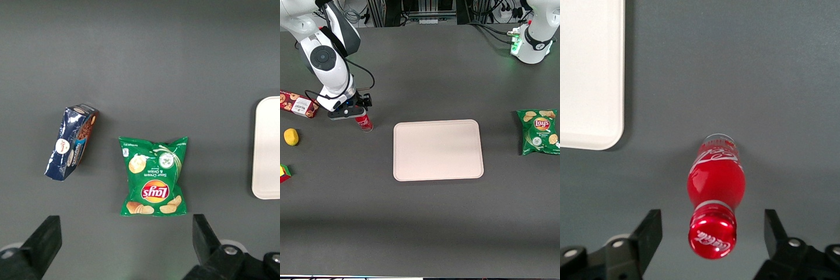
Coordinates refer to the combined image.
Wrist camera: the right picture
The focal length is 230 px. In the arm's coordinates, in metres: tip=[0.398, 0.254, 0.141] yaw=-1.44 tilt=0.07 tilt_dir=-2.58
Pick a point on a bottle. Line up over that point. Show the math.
Bottle: pixel (714, 185)
Spot straight below the gripper: (710, 217)
Error right in the image ≈ 0.003 m
Error up in the image ≈ 0.018 m
Image right, in the arm's axes = (cos(yaw), sin(yaw)) = (cos(-1.44), sin(-1.44)) = (0.130, -0.991)
Image up, in the arm's axes = (-sin(yaw), cos(yaw)) = (0.991, 0.130)
Move = error right × image right + error up × image up = 0.003 × (0.130, -0.991) + 0.018 × (0.991, 0.130) = (0.018, -0.001) m
Target = tip + move = (0.398, 0.254) + (0.018, -0.001) = (0.416, 0.253) m
Distance to move = √(0.018² + (-0.001)²) = 0.018 m
Lined up before moving (within 0.02 m)? 0.018 < 0.02, so yes
